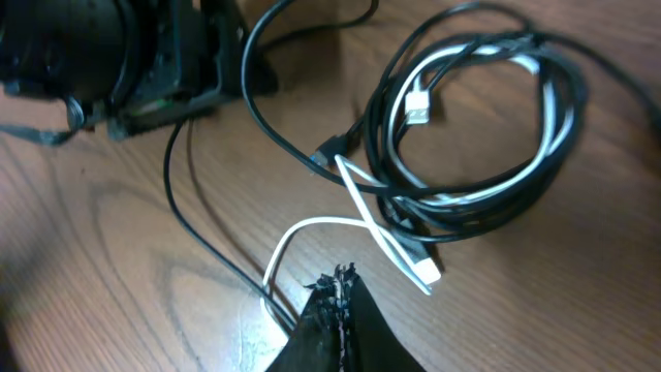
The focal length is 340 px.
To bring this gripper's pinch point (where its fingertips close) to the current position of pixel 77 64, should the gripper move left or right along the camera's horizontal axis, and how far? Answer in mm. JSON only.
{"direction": "left", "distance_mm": 110}

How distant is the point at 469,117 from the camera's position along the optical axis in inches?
8.57

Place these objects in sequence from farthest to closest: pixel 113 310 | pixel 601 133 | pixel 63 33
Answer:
pixel 113 310 > pixel 601 133 > pixel 63 33

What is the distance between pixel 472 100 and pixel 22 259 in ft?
1.379

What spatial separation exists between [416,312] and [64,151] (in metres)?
0.364

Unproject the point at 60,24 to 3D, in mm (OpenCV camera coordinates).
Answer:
(-111, -66, 137)

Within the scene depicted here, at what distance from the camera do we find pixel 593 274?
0.178 metres

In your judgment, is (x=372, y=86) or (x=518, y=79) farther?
(x=372, y=86)

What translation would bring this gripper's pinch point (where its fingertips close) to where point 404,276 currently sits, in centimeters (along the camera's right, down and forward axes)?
(4.8, 2.2, 11.3)

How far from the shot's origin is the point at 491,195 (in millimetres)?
191

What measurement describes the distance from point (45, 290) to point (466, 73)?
0.395 m

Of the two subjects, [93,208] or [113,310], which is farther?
[93,208]

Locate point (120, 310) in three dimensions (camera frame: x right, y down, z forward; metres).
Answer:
(-0.168, 0.102, 0.269)

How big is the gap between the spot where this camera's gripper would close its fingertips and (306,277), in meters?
0.136

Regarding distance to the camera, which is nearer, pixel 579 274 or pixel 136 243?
pixel 579 274

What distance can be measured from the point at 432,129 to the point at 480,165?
0.127 feet

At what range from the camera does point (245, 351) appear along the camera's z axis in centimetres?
22.9

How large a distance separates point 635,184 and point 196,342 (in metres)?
0.294

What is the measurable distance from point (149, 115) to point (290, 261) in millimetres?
127

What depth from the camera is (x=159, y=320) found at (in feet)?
0.839

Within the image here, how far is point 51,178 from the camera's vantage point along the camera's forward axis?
0.333m

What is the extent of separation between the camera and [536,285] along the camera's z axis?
0.185 meters

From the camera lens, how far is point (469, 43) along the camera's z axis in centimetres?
21.2

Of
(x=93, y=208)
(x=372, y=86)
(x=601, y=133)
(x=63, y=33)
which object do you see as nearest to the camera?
(x=63, y=33)

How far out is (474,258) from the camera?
0.198 m

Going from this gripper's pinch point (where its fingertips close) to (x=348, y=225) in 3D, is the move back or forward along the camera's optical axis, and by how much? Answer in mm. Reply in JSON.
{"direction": "forward", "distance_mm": 132}

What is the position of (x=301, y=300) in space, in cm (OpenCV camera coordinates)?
(-1.8, 7.8, 22.5)
